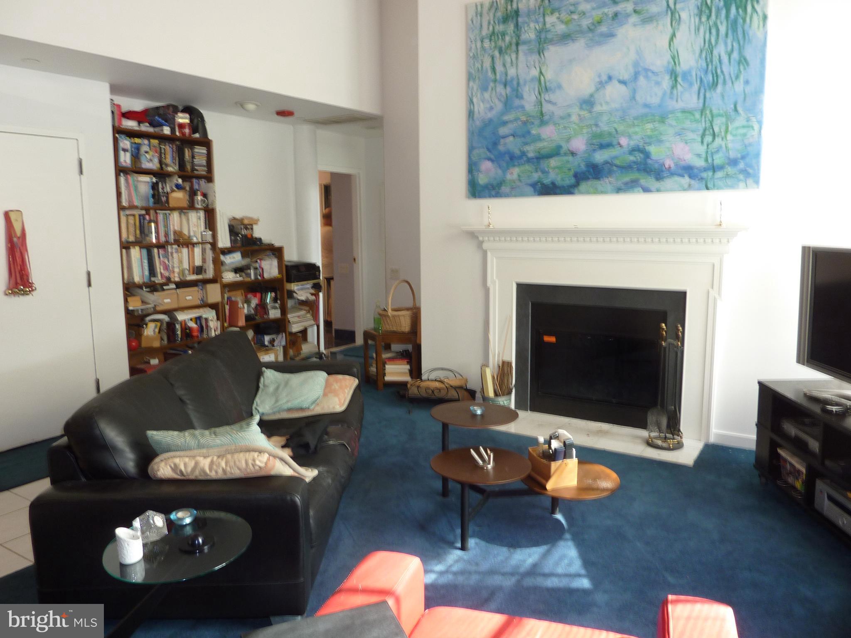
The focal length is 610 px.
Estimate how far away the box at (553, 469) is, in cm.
289.5
